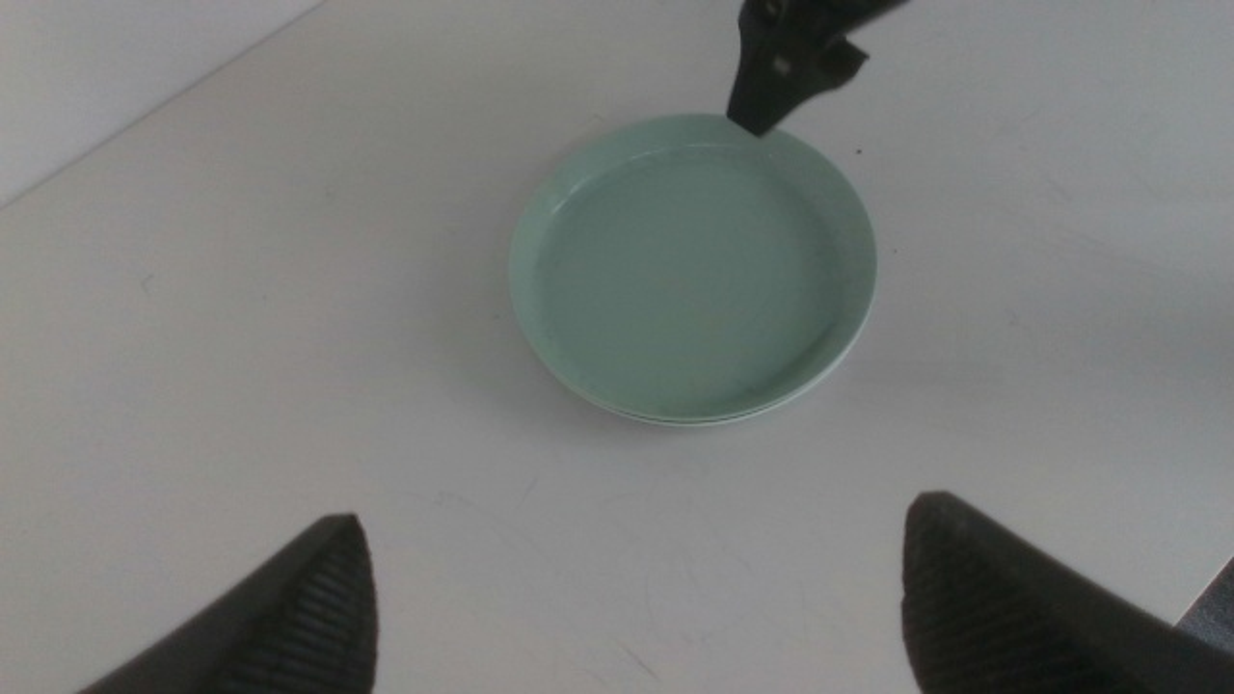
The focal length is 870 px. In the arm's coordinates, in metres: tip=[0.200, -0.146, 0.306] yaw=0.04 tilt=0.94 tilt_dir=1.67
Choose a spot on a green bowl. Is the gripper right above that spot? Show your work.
Green bowl: pixel (693, 270)
Going straight down, the gripper lands: below the picture
Error right in the picture ≈ 0.015 m
Error up in the picture ≈ 0.248 m
Picture right, in the arm's axes = (cos(yaw), sin(yaw)) = (cos(0.04), sin(0.04)) = (0.999, 0.040)
Picture up, in the arm's axes = (-sin(yaw), cos(yaw)) = (-0.040, 0.999)
Move = error right × picture right + error up × picture up = 0.015 × (0.999, 0.040) + 0.248 × (-0.040, 0.999) = (0.005, 0.248) m
Goal = tip + move = (0.200, -0.146) + (0.005, 0.248) = (0.205, 0.102) m
Distance to move = √(0.005² + 0.248²) = 0.248 m
Lined up (within 0.02 m)? 0.248 ≥ 0.02, so no
